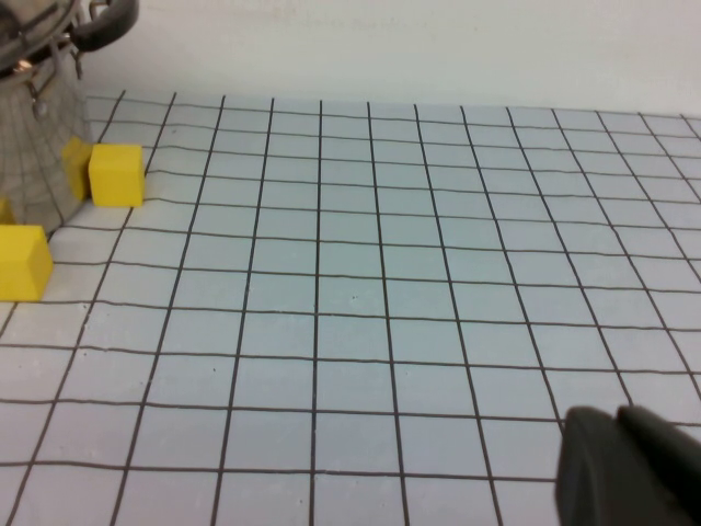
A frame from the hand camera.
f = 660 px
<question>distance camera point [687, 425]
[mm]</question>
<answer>Around 417 millimeters</answer>
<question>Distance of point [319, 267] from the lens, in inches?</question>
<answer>Around 20 inches</answer>
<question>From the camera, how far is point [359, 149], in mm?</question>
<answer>Around 630 millimeters</answer>
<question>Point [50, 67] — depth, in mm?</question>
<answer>Around 437 millimeters</answer>
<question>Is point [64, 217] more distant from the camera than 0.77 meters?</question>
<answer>No</answer>
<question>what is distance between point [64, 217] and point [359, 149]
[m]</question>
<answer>Around 0.27 meters</answer>
